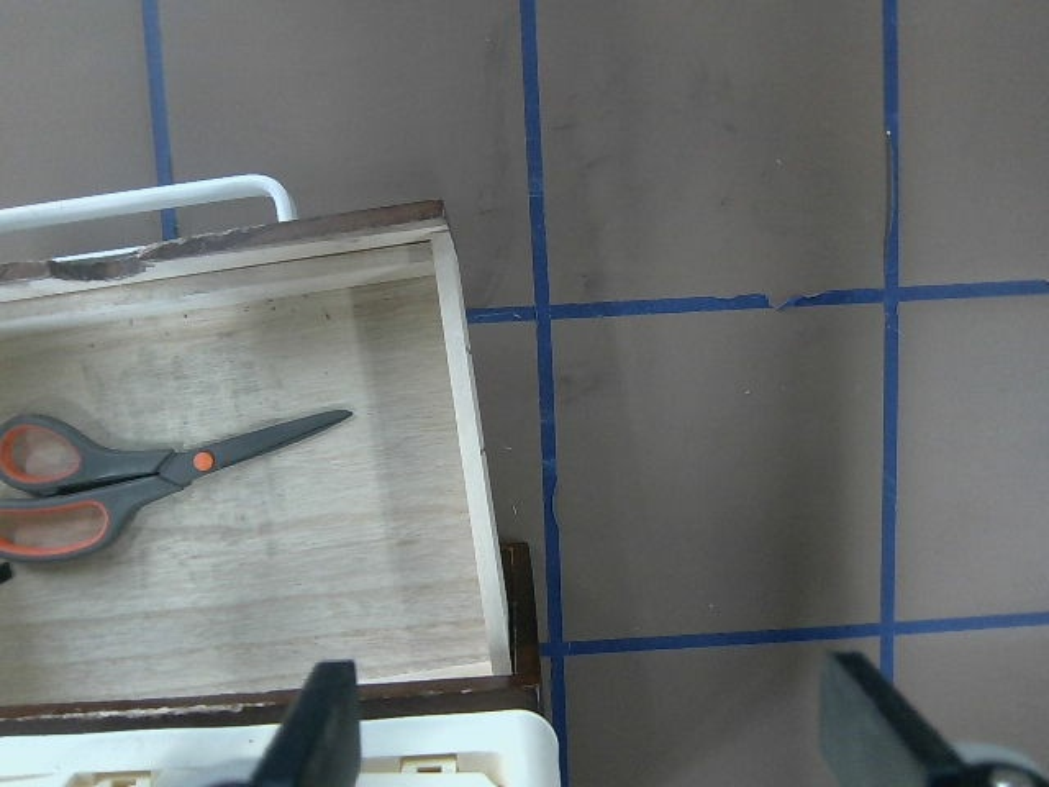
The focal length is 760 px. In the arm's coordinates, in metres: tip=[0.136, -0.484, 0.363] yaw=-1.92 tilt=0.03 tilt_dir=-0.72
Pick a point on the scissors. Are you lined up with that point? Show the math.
Scissors: at (89, 487)
Where the gripper would land: (541, 446)
Offset right in the picture ~ -0.239 m
Offset up in the picture ~ 0.000 m
Picture right, in the arm's axes = (cos(yaw), sin(yaw)) = (cos(-1.92), sin(-1.92)) = (-0.342, -0.940)
Picture up, in the arm's axes = (-sin(yaw), cos(yaw)) = (0.940, -0.342)
Move = offset right * picture right + offset up * picture up = -0.239 * (-0.342, -0.940) + 0.000 * (0.940, -0.342) = (0.082, 0.225) m
New position = tip + move = (0.136, -0.484) + (0.082, 0.225) = (0.218, -0.259) m
Distance to move = sqrt(0.082**2 + 0.225**2) = 0.239 m
Lined up (within 0.02 m)? 0.239 >= 0.02, so no
